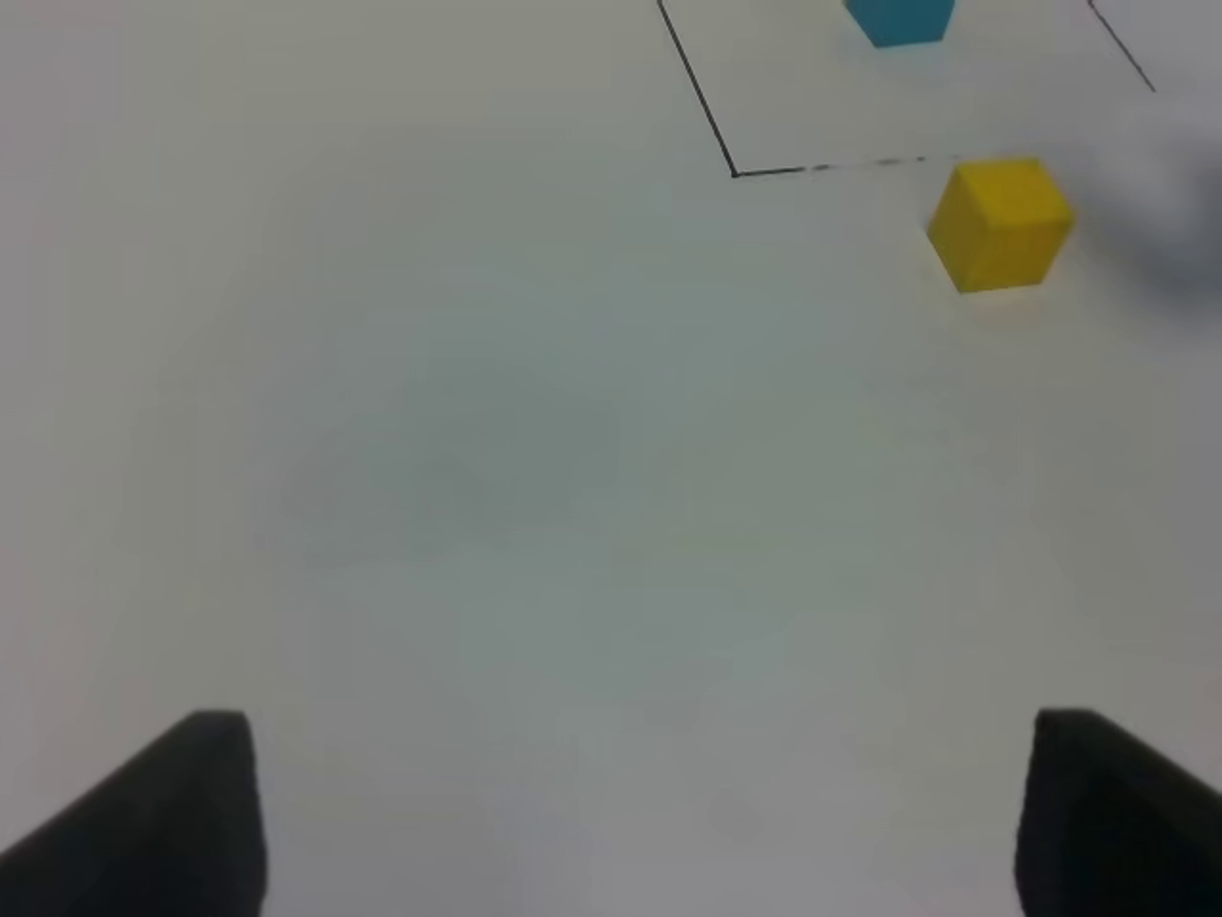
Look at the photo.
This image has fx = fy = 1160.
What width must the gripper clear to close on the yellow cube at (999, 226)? I'd put it at 6.0 cm.
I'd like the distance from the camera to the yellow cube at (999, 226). 48.0 cm.
